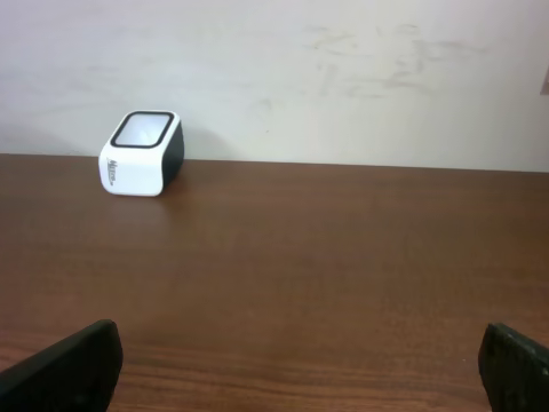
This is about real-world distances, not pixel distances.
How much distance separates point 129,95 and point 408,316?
0.533 metres

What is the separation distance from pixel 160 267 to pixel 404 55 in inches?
17.34

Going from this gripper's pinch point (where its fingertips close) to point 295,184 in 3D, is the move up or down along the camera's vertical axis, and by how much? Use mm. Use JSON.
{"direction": "up", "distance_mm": 66}

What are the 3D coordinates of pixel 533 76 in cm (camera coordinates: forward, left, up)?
(51.8, -38.2, 19.2)

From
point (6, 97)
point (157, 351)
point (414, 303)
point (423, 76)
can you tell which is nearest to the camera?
point (157, 351)

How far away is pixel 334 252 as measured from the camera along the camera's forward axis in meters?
0.412

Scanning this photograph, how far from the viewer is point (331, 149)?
2.013 feet

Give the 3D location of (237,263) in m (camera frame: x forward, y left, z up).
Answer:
(0.398, 0.039, -0.061)

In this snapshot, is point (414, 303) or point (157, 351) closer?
point (157, 351)

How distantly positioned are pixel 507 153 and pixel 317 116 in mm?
316

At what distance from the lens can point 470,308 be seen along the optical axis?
33.0 cm

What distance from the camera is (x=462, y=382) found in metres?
0.266

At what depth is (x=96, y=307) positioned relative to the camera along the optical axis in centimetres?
34.9

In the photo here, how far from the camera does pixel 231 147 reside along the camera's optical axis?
633mm

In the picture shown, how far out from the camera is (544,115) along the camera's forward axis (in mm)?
541

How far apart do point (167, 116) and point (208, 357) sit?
38.8 centimetres

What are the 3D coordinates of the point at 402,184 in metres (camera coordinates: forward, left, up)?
(0.551, -0.193, 0.032)

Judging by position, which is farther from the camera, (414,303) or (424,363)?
(414,303)

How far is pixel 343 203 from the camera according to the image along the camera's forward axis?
0.509 m

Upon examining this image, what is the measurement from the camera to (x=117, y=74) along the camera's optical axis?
0.598 m

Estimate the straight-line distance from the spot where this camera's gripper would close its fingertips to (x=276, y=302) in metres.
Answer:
0.258

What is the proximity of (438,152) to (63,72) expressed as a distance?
61.7 cm

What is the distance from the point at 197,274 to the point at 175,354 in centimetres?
9.8

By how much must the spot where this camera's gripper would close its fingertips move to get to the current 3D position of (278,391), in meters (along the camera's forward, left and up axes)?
(0.173, 0.003, -0.100)

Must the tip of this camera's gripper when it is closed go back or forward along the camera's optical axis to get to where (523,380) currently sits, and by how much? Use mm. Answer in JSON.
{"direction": "back", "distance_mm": 21}

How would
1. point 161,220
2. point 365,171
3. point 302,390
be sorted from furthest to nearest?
point 365,171, point 161,220, point 302,390
